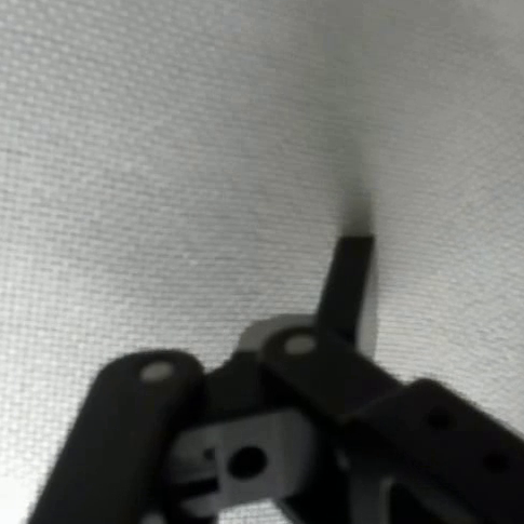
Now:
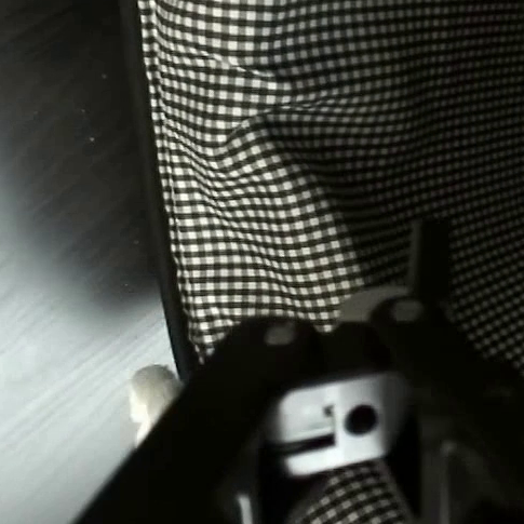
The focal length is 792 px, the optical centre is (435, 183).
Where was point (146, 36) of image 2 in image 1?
out of view
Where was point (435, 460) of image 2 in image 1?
on the gripper
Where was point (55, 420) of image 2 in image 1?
out of view
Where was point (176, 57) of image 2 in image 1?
out of view
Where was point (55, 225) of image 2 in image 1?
out of view
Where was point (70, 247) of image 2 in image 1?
out of view
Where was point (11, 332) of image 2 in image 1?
out of view
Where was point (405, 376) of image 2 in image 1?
on the gripper
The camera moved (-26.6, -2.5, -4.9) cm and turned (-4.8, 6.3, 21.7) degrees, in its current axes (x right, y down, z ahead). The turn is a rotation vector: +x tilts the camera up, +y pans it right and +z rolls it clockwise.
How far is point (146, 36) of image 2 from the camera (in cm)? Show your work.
Same point in image 1: out of view, so can't triangulate
Estimated depth ≈ 35.3 cm
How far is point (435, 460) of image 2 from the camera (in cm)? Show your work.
Same point in image 1: it moves with the camera, so can't triangulate
Estimated depth ≈ 10.1 cm
